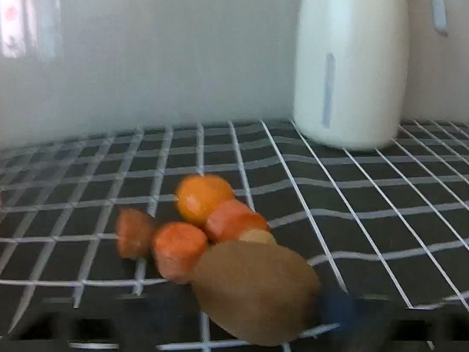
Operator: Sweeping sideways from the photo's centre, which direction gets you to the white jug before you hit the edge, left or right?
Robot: Right.
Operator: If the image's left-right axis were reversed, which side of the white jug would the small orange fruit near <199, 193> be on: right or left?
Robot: Right.
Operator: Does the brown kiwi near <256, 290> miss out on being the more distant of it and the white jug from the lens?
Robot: Yes.
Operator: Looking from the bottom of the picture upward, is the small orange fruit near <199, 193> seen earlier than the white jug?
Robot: Yes.
